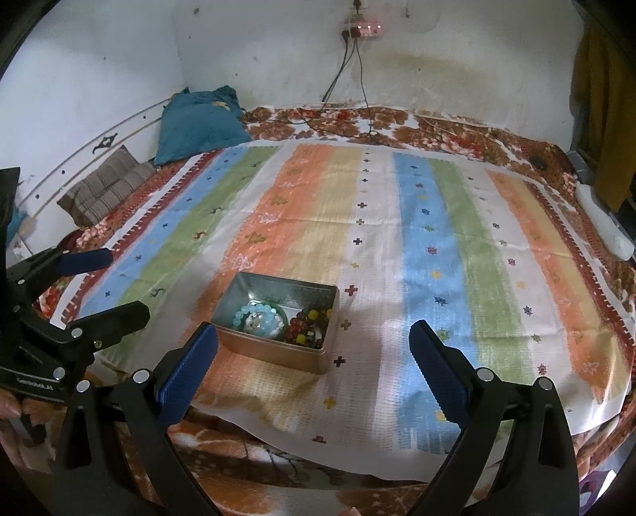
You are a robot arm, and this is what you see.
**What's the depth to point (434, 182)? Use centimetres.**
58.5

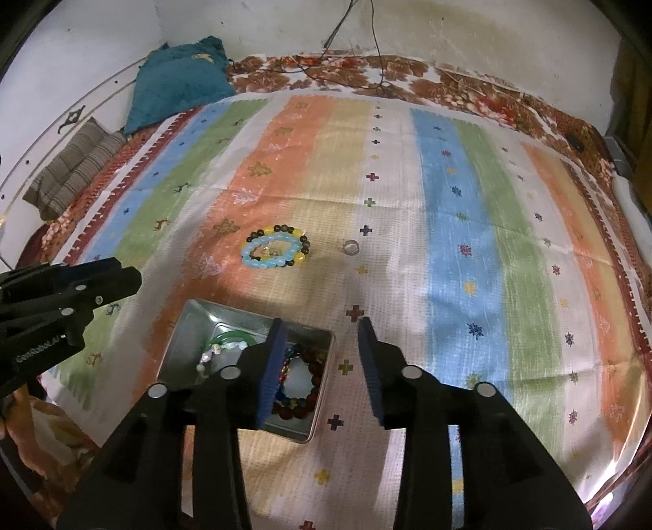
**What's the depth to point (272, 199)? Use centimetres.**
36.1

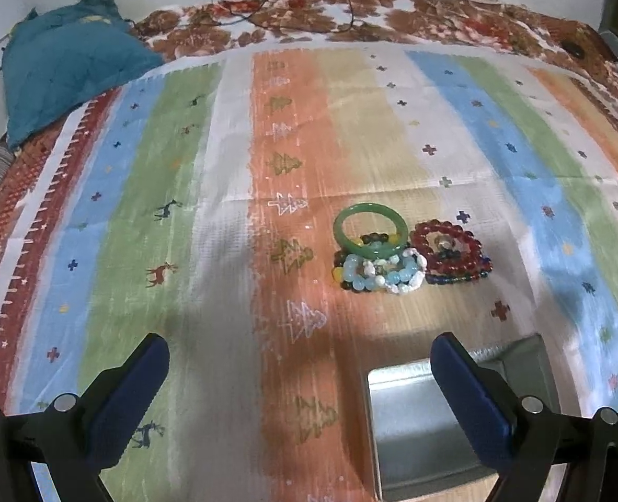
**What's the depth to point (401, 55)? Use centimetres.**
55.3

